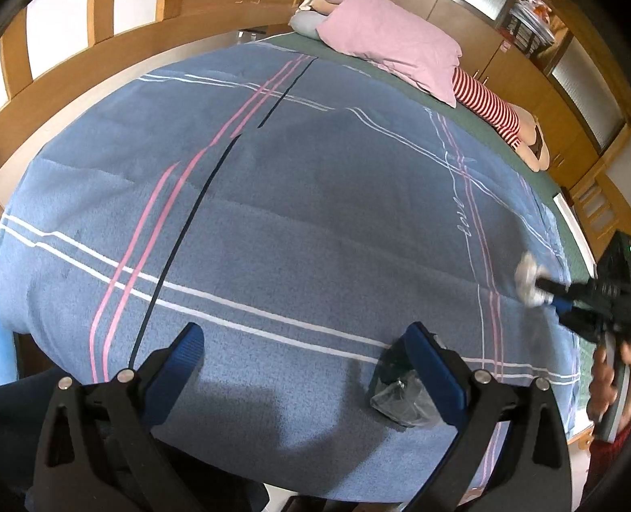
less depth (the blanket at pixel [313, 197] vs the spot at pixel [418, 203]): the blanket at pixel [313, 197]
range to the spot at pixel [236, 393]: 12.8 centimetres
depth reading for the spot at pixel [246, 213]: 18.6 centimetres
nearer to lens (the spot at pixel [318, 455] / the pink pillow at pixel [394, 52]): the spot at pixel [318, 455]
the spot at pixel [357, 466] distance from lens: 12.4 centimetres
